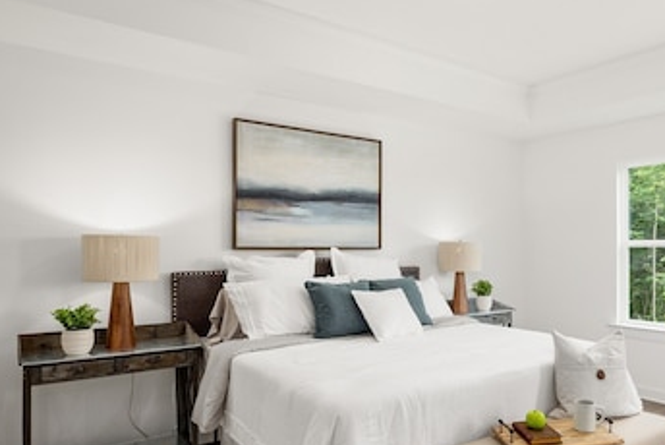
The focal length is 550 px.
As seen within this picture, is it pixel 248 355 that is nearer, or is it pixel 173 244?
pixel 248 355

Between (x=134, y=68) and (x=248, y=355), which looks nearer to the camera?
(x=248, y=355)

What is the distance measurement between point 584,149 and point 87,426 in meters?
4.34

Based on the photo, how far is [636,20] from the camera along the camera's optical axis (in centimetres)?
315

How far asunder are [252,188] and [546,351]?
2262 mm

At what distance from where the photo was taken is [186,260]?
12.4ft

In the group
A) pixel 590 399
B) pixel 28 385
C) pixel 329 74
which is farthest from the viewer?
pixel 329 74

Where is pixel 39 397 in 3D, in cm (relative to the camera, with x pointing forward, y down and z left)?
(331, 98, 155)

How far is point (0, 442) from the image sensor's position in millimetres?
3234

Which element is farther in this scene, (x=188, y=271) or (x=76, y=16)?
(x=188, y=271)

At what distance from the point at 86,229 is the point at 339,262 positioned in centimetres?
154

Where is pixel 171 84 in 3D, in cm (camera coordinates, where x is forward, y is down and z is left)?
(380, -85, 96)

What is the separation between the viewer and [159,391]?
141 inches

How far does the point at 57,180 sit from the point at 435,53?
249 centimetres

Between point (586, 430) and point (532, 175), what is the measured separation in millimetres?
3656

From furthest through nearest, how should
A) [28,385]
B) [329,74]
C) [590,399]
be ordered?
[329,74]
[28,385]
[590,399]

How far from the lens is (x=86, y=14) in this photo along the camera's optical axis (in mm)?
3020

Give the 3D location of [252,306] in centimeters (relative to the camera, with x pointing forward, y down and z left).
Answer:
(335, 51, 44)

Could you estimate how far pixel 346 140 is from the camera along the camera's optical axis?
4355 millimetres

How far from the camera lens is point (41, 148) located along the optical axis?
135 inches

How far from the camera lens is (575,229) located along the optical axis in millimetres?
4815

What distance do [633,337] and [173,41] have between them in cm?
402

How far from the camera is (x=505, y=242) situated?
5237 millimetres
